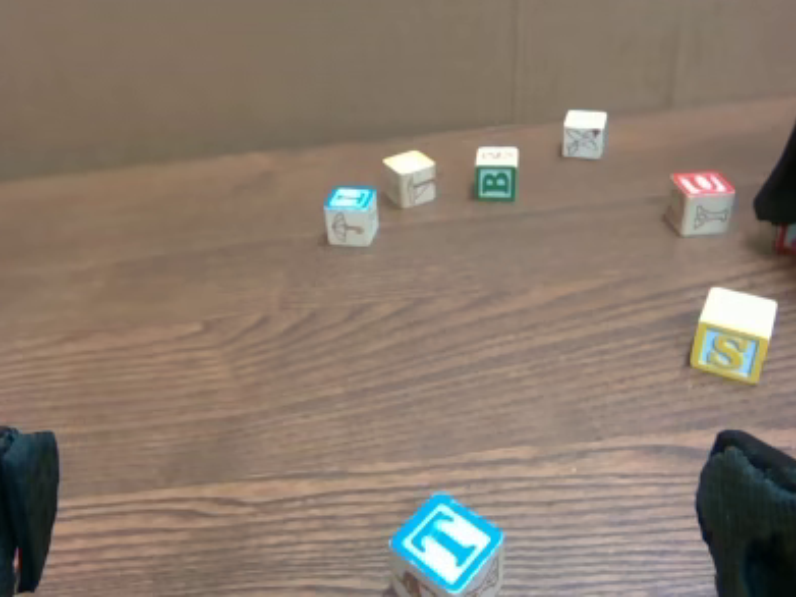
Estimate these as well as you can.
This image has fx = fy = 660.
Suppose a hand presses on the camera-view left side of the green-marked cube seen at 495,157 and shoves it sideways; will the green-marked cube seen at 495,157 go toward the gripper or away from the gripper?
away from the gripper
If the green-marked cube seen at 495,157 and the blue-faced cube seen at 444,545 swapped places, would the green-marked cube seen at 495,157 end up farther from the camera than it is now?
no
